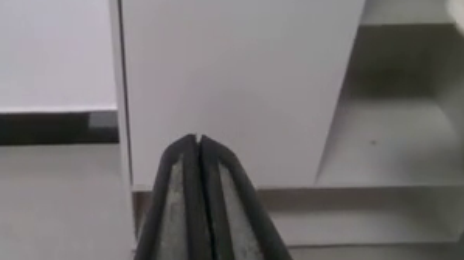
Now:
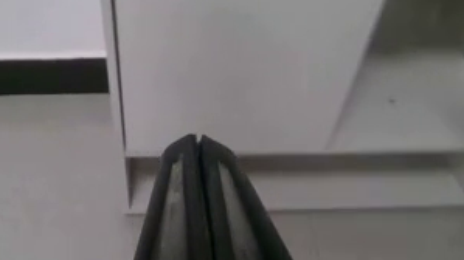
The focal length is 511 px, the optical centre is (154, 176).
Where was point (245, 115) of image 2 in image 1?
[239, 150]
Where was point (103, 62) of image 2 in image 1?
[111, 111]
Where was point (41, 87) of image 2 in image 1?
[54, 138]
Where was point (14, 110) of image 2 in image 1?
[29, 159]
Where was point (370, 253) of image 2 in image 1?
out of view
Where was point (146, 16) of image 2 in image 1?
[150, 60]
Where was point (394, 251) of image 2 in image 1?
out of view
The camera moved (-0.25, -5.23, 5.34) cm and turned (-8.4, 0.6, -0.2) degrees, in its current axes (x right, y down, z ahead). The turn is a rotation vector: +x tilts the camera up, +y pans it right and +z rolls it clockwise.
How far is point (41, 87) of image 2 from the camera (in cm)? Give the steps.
In image 1: (54, 138)
Lens distortion: small
Without the rotation = (54, 138) rotated by (8.4, -0.6, 0.2) degrees = (46, 61)
Parallax in y = 61 − 87 = -26 px
Pixels from centre = 61 − 176 = -115 px
Depth = (focal length × move down − pixels from centre × move ahead) ÷ parallax = (511 × (-5.23) − (-115) × 5.34) ÷ (-26) = (-2672.53 − (-614.1)) ÷ (-26) = -2058.43 ÷ (-26) = 79.2 cm
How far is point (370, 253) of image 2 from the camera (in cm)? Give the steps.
In image 1: out of view, so can't triangulate
Depth by eye ≈ 66.3 cm
